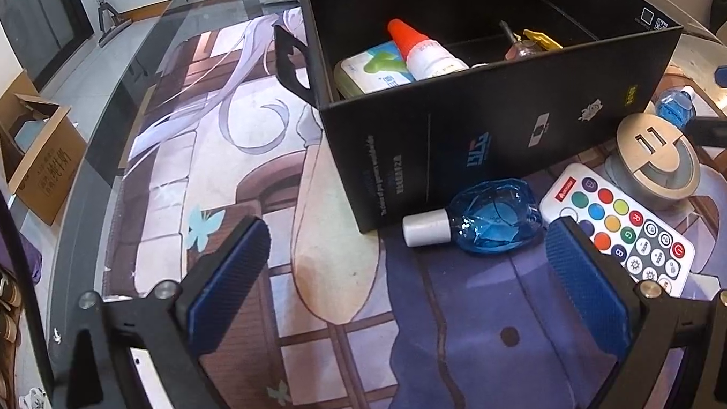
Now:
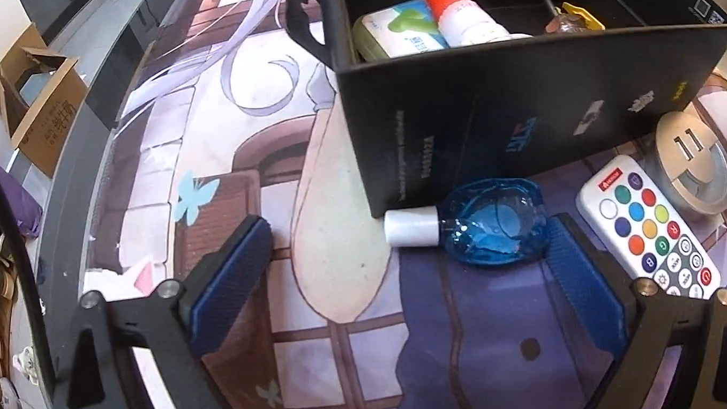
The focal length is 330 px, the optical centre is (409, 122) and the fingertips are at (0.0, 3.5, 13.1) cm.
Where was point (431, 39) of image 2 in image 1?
[400, 76]
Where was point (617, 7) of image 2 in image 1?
[572, 27]
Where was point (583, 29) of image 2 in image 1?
[538, 52]
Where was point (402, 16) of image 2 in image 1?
[375, 58]
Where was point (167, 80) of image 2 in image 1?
[169, 126]
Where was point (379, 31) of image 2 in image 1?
[356, 73]
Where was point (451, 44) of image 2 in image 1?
[417, 78]
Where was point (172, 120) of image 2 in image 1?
[177, 161]
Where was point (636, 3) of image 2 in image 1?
[589, 21]
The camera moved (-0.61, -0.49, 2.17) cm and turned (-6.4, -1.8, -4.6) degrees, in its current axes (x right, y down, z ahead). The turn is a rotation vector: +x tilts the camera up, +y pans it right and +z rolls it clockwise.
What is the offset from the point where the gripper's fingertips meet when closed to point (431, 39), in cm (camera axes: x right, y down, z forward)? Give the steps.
Same point in image 1: (400, 76)
Lens distortion: small
Without the rotation = (400, 76) rotated by (6.4, 1.8, 4.6) degrees = (416, 38)
Parallax in x = 416 - 431 = -15 px
Pixels from centre = 416 - 409 = 7 px
Depth = (focal length · move right - pixels from centre · move ahead) / parallax = (330 · (-0.61) - 7 · 2.17) / (-15) = (-201.3 - 15.19) / (-15) = -216.49 / (-15) = 14.4 cm
Right of the camera = (x - centre x) · depth / focal length = (431 - 409) · 14.4 / 330 = 1.0 cm
Down from the camera = (y - centre y) · depth / focal length = (39 - 122) · 14.4 / 330 = -3.6 cm
From the fingertips = (right, down, depth) - fingertips = (1.0, -3.6, 14.4) - (0.0, 3.5, 13.1) = (1.0, -7.1, 1.3) cm
Is that point where the fingertips would close? no
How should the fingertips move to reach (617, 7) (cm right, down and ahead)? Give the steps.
Same point in image 1: (572, 27)
Lens distortion: too large to triangulate
Estimated depth ≈ 17.0 cm
Right of the camera ≈ 13.2 cm
Down from the camera ≈ -7.3 cm
From the fingertips = (right, down, depth) - fingertips = (13.2, -7.3, 17.0) - (0.0, 3.5, 13.1) = (13.2, -10.8, 3.9) cm
Is that point where the fingertips would close? no
